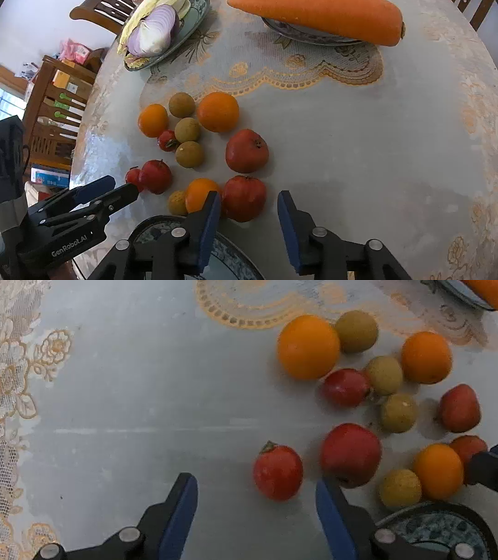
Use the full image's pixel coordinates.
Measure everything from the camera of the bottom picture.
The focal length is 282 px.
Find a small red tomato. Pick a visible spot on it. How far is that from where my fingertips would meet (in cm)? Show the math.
Where the fingertips would meet: pixel (253, 481), depth: about 13.1 cm
Small red tomato: pixel (278, 473), depth: about 12.6 cm
Forward = object depth - fingertip depth = 12.6 - 13.1 = -0.5 cm
Right of the fingertips: about 1.1 cm
Down from the fingertips: about -0.5 cm
Total distance = sqrt(forward^2 + right^2 + down^2) = sqrt((-0.5)^2 + 1.1^2 + (-0.5)^2) = 1.3 cm
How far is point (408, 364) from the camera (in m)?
0.16
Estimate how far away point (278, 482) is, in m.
0.13
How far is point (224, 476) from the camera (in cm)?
14.3
